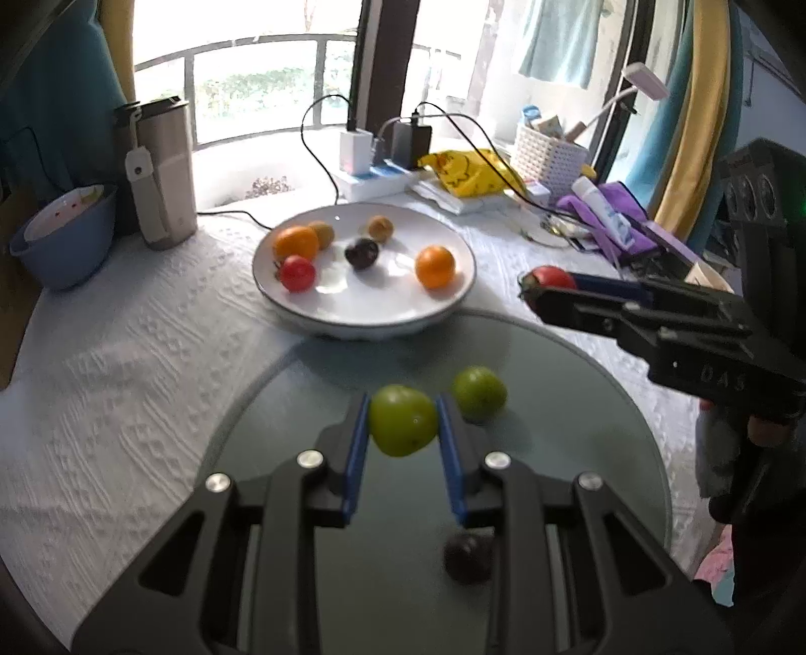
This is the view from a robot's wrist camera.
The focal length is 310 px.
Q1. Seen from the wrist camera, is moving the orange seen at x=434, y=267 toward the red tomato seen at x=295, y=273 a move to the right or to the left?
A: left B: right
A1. A

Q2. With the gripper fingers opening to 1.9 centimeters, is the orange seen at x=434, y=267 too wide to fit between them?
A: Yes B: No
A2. A

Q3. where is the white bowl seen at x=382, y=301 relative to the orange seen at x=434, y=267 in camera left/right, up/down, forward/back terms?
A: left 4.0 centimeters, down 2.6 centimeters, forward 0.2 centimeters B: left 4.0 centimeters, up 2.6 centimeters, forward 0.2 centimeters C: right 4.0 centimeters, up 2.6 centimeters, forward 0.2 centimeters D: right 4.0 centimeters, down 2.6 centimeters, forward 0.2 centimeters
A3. A

